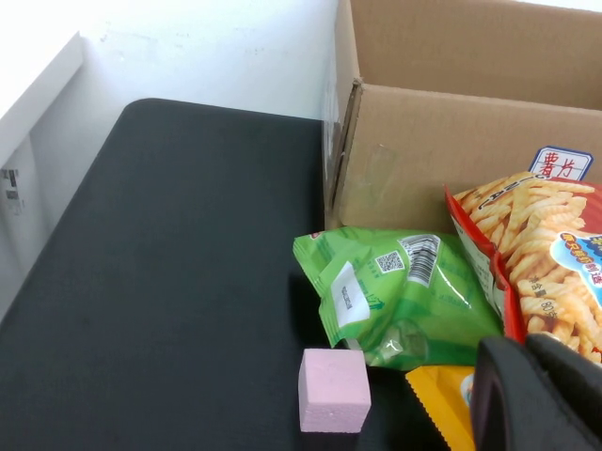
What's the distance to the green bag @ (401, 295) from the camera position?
That's 312 millimetres.
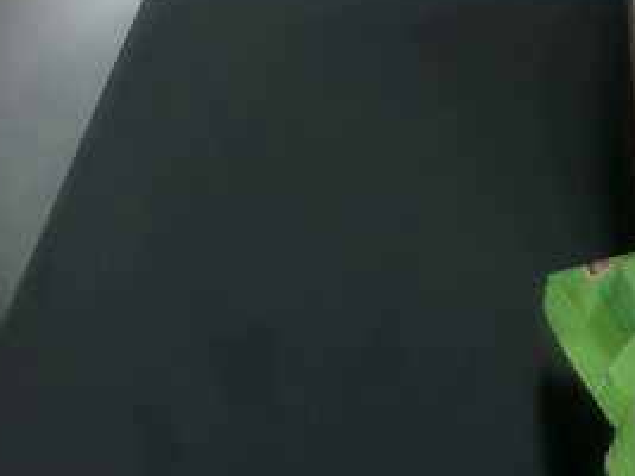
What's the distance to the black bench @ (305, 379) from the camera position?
That's 406 millimetres.
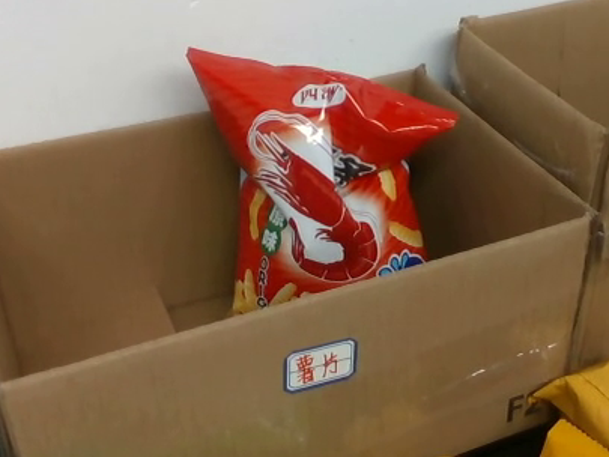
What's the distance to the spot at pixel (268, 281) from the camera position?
That's 571 millimetres.
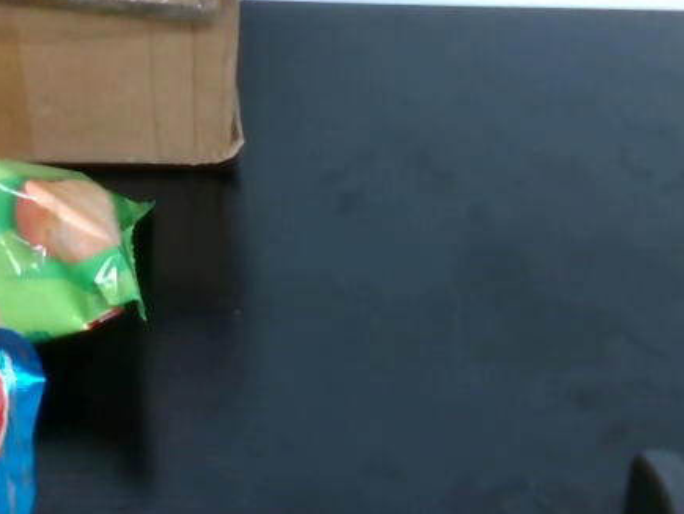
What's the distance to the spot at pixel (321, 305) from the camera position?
That's 401 millimetres.
